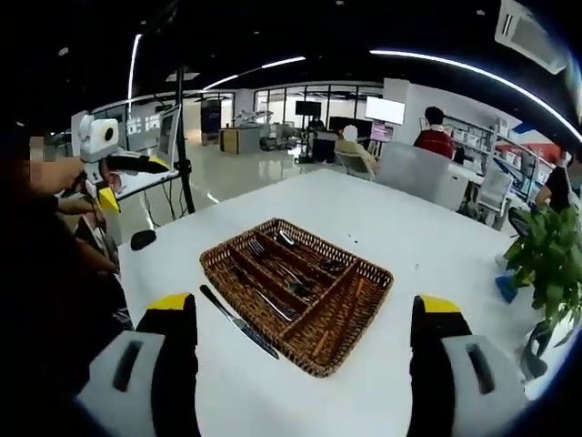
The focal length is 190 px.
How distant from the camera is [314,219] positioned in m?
0.646

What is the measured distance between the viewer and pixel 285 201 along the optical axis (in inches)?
29.68

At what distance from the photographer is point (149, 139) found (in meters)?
4.407

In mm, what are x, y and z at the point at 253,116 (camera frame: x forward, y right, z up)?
(5122, -1455, 2928)

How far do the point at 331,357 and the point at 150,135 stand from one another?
700.8 cm

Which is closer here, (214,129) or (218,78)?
(218,78)

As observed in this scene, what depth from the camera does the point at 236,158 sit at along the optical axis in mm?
4692

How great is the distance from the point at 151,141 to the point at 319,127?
17.553 ft

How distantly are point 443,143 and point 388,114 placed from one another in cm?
133.5

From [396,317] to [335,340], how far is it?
144mm

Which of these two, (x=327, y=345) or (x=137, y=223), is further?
(x=137, y=223)

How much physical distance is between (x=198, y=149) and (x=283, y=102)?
3371 millimetres

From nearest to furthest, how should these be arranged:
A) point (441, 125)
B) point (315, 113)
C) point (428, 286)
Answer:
1. point (428, 286)
2. point (441, 125)
3. point (315, 113)

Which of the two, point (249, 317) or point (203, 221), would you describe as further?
point (203, 221)

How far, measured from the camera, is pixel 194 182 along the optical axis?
3.201 m

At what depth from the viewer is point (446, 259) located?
468 millimetres

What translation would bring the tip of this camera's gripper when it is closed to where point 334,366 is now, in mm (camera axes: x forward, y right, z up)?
(73, 34, -156)

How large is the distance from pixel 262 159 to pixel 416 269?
15.338 ft

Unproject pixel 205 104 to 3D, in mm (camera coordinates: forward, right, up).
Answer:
(5118, -3258, 3684)

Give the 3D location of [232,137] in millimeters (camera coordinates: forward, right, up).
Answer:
(4742, -1903, 2101)

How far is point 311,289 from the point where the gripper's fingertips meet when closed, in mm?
271

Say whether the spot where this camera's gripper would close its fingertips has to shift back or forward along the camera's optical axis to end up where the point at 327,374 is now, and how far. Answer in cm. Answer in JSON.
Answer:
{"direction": "forward", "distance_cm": 8.5}

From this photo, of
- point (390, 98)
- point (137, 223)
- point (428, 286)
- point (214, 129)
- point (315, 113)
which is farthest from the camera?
point (214, 129)

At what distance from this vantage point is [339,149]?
6.766ft

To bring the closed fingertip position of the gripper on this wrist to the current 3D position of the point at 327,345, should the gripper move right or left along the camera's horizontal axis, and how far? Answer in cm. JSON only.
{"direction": "right", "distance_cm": 3.3}

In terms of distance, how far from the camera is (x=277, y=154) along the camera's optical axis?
17.380ft

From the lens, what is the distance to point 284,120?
5926mm
